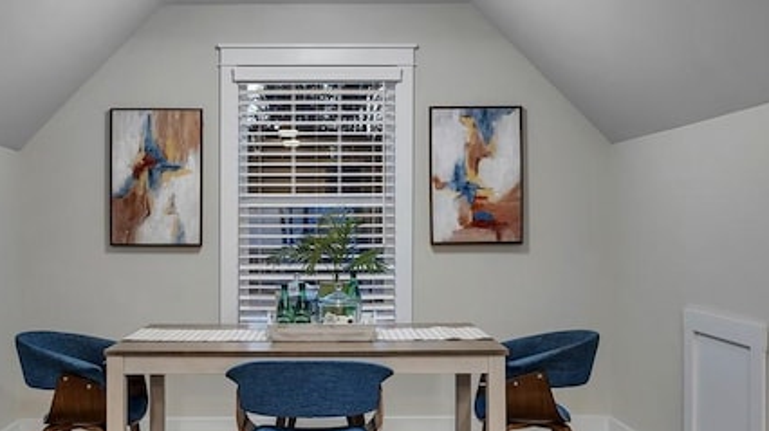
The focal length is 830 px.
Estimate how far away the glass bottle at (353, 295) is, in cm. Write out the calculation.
Edge pixels: (350, 269), (355, 322)
Physical size ≈ 23.2 cm
Size in the image = √((355 - 350)² + (322 - 269)²) = 53 px
Distance = focal length · physical size / size in the image = 830 · 23.2 / 53 = 363.3 cm
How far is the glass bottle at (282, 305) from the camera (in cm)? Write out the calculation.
Edge pixels: (283, 283), (283, 323)
Physical size ≈ 17.3 cm
Size in the image = 323 - 283 = 40 px
Distance = focal length · physical size / size in the image = 830 · 17.3 / 40 = 359.0 cm
